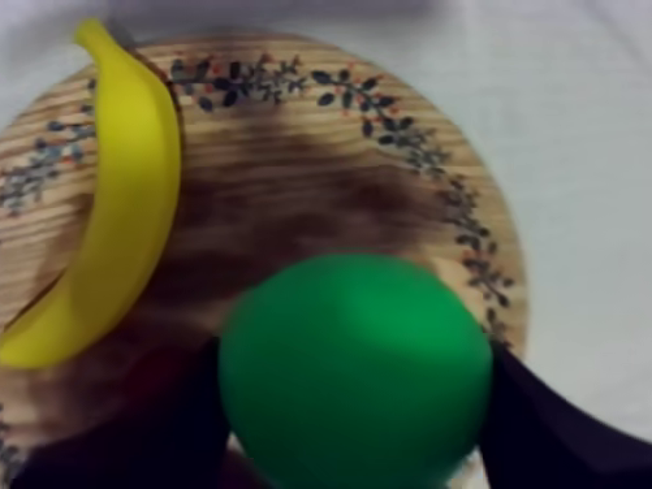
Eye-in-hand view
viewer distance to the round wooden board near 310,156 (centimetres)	21.5
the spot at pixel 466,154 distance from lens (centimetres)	22.8
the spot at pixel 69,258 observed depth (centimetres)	19.8
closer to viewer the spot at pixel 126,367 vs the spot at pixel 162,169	spot at pixel 162,169
